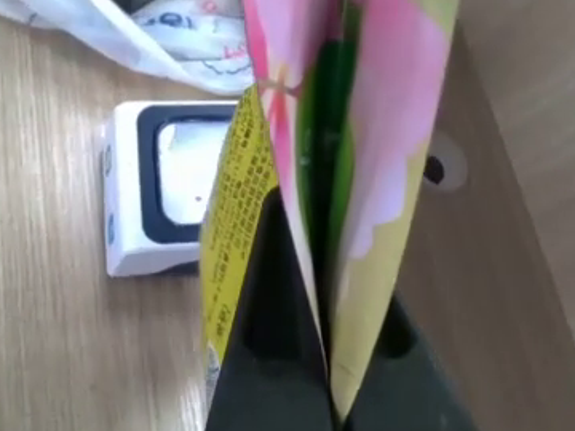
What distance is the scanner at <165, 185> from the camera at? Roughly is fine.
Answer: 27cm
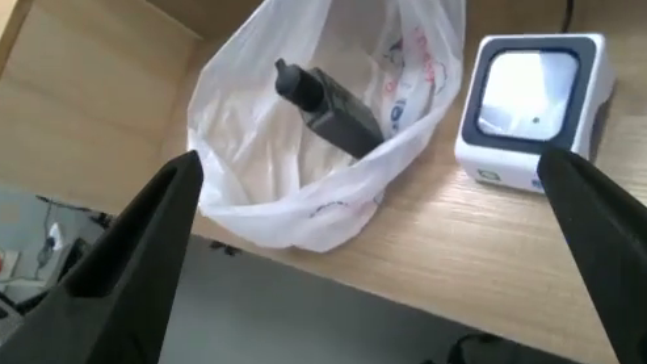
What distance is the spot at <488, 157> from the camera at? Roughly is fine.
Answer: 32cm
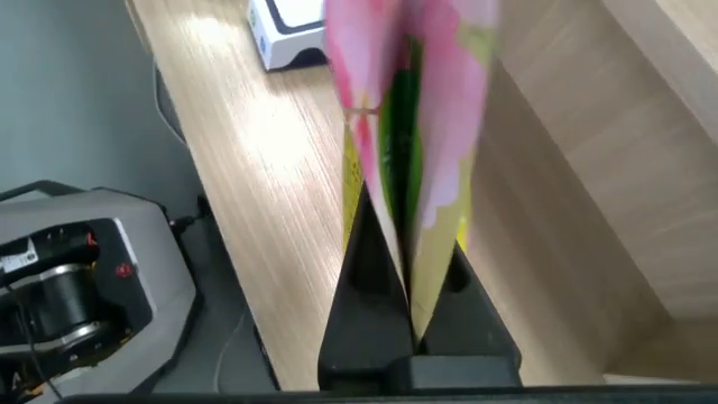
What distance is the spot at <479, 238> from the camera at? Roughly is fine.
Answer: 45cm
